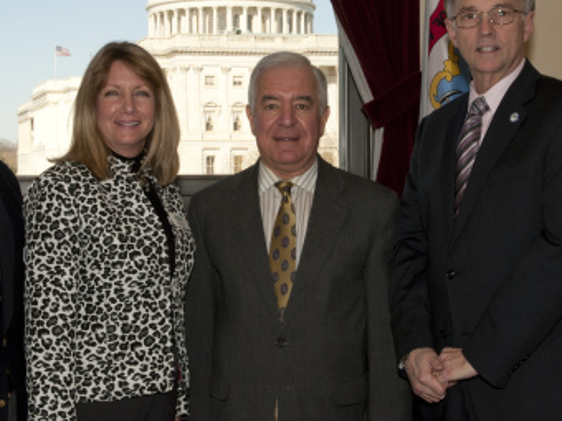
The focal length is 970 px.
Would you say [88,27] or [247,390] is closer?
[247,390]

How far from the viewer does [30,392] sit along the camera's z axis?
2.29 metres

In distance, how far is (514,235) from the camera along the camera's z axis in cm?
228

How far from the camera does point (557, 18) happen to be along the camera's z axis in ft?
14.2

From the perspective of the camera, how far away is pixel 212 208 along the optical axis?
8.63 feet

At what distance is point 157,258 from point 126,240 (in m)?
0.09

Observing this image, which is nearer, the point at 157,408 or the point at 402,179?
the point at 157,408

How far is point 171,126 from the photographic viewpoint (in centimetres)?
251

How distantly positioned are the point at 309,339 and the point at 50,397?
2.12 ft

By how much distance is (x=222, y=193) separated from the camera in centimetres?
265

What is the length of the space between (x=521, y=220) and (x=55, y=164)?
1.14 m

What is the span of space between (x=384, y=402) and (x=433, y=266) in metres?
0.39

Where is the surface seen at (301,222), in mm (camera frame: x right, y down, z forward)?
(54, 29, 2584)

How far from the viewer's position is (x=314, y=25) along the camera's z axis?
4342 millimetres

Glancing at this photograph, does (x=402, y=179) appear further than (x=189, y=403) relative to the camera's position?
Yes

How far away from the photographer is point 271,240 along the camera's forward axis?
101 inches

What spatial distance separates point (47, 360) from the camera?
227 cm

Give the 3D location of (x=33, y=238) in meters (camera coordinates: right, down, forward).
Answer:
(-0.59, 0.07, 2.31)

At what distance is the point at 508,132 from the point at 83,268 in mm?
1060

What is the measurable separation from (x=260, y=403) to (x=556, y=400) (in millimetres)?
713

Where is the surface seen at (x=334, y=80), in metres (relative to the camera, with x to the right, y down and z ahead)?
(0.24, -0.59, 4.39)
